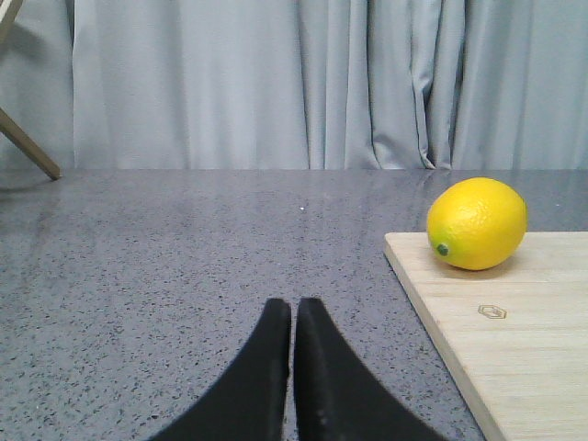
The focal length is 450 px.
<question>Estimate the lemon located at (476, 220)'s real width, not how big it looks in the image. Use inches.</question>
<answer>2.8 in</answer>
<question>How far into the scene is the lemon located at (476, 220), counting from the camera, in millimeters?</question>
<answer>324 mm</answer>
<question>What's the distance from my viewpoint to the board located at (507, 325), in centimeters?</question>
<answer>28.2 cm</answer>
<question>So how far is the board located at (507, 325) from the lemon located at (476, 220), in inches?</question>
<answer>3.0 in</answer>
